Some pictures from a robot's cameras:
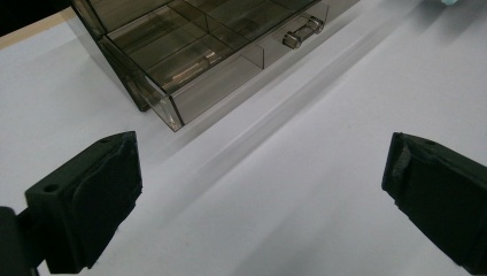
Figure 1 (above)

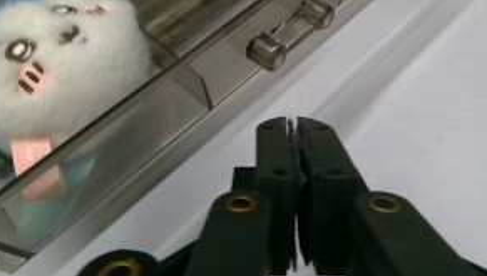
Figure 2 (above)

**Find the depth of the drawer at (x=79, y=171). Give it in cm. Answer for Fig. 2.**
About 10.4 centimetres.

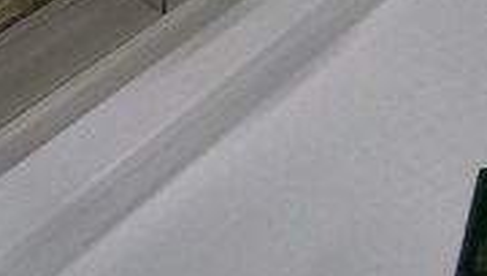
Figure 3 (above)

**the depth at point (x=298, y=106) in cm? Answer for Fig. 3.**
About 20.7 centimetres.

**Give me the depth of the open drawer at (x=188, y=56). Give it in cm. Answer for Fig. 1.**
About 21.6 centimetres.

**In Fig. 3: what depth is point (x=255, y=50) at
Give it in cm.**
About 22.4 centimetres.

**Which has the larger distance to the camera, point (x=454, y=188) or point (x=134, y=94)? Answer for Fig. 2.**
Point (x=454, y=188).

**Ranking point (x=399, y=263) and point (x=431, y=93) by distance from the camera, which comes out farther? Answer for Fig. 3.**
Point (x=431, y=93).

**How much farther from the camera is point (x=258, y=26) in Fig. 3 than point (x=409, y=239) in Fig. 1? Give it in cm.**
9.5 centimetres.

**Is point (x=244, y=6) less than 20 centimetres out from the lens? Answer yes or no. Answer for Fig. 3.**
No.

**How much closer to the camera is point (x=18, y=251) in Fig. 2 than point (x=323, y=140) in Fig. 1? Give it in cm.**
7.5 centimetres.

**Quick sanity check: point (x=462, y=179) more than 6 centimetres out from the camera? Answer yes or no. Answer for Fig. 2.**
Yes.

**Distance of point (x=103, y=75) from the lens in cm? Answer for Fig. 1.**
About 25.5 centimetres.

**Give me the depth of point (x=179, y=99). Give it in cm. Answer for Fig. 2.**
About 11.7 centimetres.

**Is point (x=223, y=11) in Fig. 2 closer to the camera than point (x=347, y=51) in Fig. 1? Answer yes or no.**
Yes.

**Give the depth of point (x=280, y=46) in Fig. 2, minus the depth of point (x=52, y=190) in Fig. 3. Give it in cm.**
-5.7 centimetres.

